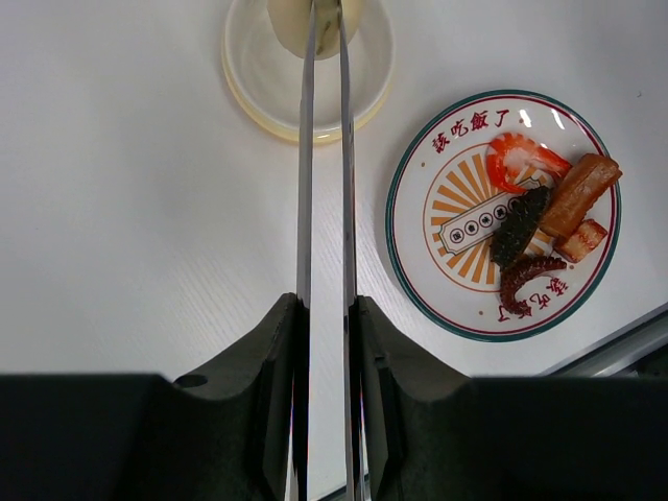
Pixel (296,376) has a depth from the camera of 12.7 cm.
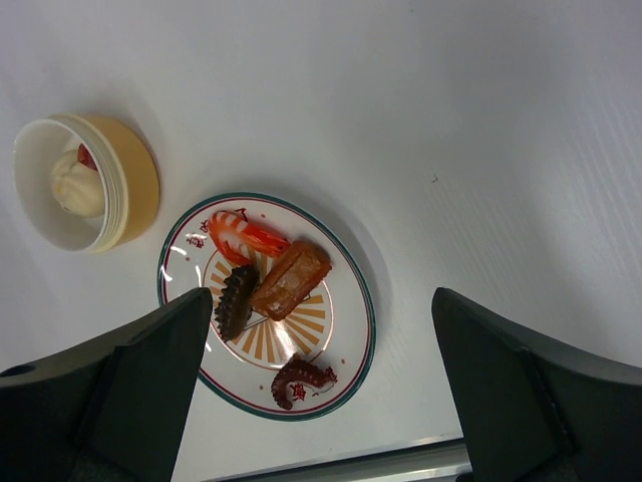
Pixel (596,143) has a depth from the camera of 22.9 cm.
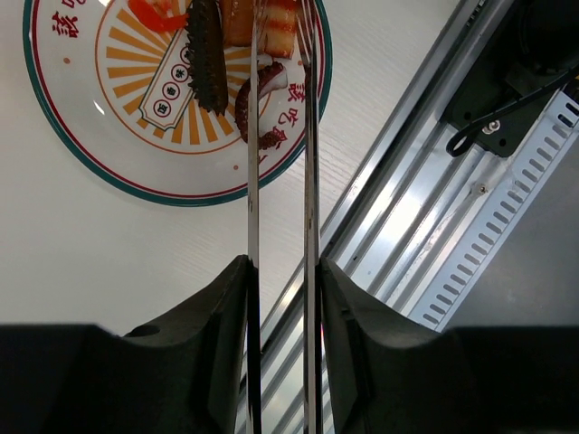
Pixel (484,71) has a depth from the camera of 27.6 cm.
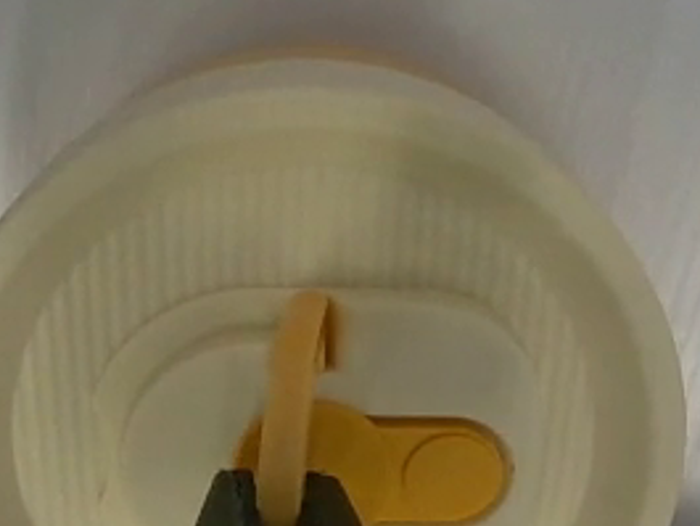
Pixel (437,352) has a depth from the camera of 14.4 cm.
